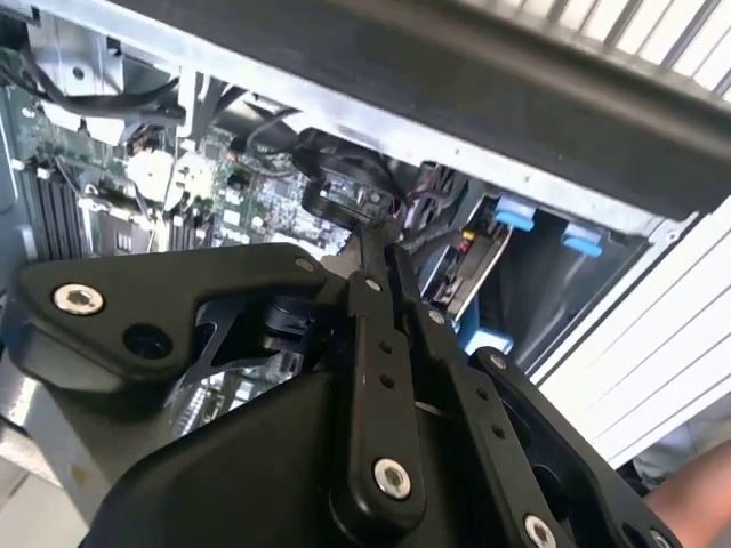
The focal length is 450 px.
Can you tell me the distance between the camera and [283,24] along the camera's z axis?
0.148 metres

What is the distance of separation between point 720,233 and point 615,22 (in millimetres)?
187

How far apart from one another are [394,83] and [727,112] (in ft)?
0.371

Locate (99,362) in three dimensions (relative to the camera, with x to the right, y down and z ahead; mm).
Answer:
(-38, 13, 64)

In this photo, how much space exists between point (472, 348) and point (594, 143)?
0.124 m

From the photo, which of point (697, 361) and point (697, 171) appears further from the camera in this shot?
point (697, 361)

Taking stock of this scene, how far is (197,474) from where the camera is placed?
0.060 m

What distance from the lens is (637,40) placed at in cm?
27.0

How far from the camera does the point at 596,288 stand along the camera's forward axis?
0.680 feet

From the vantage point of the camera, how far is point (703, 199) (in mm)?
160

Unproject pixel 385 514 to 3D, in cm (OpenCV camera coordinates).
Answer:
(0.3, 3.2, 6.0)

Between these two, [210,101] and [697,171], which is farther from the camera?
[210,101]

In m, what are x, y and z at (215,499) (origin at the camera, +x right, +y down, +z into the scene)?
(-0.019, 0.030, 0.059)

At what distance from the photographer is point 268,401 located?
7.8cm

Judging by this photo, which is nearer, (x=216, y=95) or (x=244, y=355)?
(x=244, y=355)

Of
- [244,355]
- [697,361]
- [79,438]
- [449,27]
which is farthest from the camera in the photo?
[697,361]

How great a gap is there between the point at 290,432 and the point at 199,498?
19 millimetres

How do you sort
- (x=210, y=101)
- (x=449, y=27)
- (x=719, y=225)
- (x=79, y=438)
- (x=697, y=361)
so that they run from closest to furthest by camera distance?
1. (x=79, y=438)
2. (x=449, y=27)
3. (x=210, y=101)
4. (x=719, y=225)
5. (x=697, y=361)

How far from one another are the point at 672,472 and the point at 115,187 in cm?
90.2

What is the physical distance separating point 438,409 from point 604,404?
46.9 cm

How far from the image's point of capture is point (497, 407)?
3.63 inches

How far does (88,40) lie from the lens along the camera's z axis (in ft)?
0.756

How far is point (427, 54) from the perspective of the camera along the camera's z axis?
0.483ft
